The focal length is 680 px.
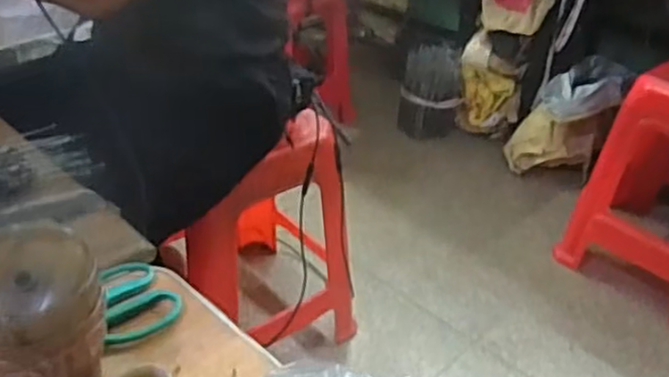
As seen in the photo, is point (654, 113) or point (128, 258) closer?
point (128, 258)

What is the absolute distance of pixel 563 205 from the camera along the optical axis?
1905 mm

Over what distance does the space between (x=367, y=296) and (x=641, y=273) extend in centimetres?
63.3

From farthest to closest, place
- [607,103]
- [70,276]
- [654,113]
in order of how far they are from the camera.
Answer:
[607,103] > [654,113] > [70,276]

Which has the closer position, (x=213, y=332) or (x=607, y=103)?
(x=213, y=332)

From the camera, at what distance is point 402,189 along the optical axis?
73.99 inches

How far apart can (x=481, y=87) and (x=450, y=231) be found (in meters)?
0.581

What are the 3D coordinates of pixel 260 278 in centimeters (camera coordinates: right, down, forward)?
(-16.1, 20.0, 154.3)

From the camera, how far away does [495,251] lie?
165.5cm

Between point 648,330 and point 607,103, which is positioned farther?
point 607,103

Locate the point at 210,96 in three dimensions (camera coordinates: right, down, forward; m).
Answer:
(-0.172, -0.130, 0.963)

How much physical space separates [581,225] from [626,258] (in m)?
0.126

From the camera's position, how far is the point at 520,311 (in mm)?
1485

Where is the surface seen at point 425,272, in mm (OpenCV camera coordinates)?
(214, 195, 1570)

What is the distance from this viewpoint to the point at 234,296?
1109mm

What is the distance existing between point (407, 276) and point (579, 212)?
442 mm

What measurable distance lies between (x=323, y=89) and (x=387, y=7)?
2.873 ft

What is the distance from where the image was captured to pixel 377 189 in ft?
6.149

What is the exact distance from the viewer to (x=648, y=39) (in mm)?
2087

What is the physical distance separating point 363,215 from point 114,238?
44.99 inches

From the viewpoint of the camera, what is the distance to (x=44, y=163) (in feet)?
2.408

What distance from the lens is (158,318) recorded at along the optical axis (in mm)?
572

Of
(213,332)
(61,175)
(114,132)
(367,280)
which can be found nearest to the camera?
(213,332)
